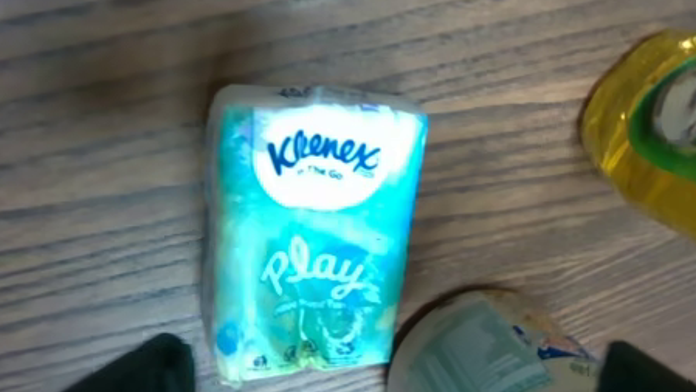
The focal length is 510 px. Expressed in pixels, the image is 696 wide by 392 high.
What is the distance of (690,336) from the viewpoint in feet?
0.735

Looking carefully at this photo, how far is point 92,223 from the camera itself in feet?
0.449

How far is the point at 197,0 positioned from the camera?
0.404ft

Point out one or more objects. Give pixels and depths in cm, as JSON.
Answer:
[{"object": "teal Kleenex tissue pack", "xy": [315, 231], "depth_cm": 12.2}, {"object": "green-lidded jar", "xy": [492, 389], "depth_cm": 13.5}]

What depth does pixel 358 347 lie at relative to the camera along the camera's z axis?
137 mm

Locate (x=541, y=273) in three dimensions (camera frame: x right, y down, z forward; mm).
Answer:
(73, 29, 184)

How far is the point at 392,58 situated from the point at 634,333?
0.167 metres

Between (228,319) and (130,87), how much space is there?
0.201 feet

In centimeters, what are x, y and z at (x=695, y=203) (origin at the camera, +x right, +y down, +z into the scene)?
(9.1, 0.2, 12.4)

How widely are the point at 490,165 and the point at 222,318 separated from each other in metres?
0.093

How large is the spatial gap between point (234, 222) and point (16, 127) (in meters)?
0.057

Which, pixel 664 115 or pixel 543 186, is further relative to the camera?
pixel 543 186

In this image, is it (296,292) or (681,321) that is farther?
(681,321)

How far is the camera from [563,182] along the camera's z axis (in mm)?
171

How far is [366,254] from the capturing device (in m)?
0.127

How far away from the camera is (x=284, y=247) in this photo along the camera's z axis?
12.1cm

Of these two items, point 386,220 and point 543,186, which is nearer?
point 386,220

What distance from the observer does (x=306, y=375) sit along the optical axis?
0.173 metres
